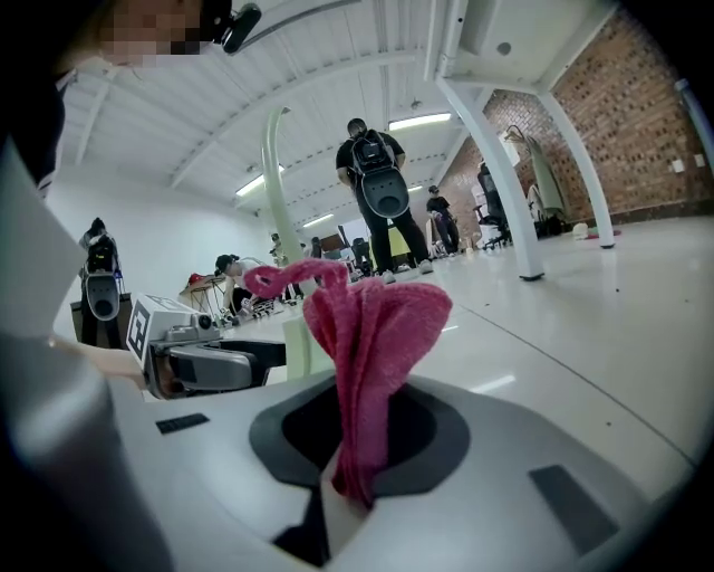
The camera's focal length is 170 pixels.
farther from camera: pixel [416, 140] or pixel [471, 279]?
My answer is pixel [416, 140].
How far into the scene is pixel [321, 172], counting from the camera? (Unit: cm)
Around 374 centimeters.
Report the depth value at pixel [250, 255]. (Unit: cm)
390 centimeters or so.
